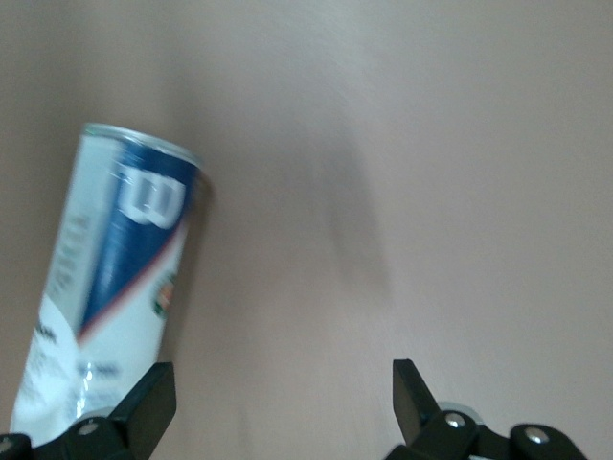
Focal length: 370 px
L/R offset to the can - Left: 10 cm.
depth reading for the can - 21 cm.
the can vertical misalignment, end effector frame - Up: 3 cm.
